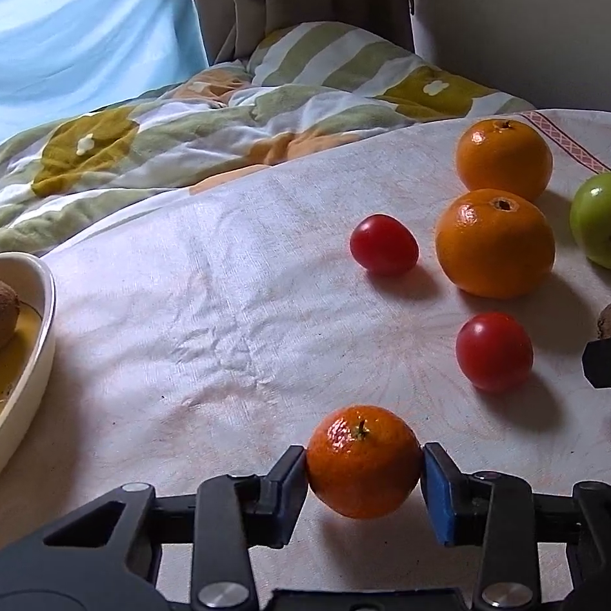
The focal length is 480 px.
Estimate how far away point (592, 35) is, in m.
0.722
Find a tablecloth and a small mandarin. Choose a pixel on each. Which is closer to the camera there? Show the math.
Tablecloth: pixel (219, 313), depth ≈ 23.9 cm
Small mandarin: pixel (364, 460), depth ≈ 13.3 cm
Compare the depths: 13.3 < 23.9
Closer to the camera: small mandarin
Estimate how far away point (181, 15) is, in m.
1.111
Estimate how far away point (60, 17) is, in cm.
92.5
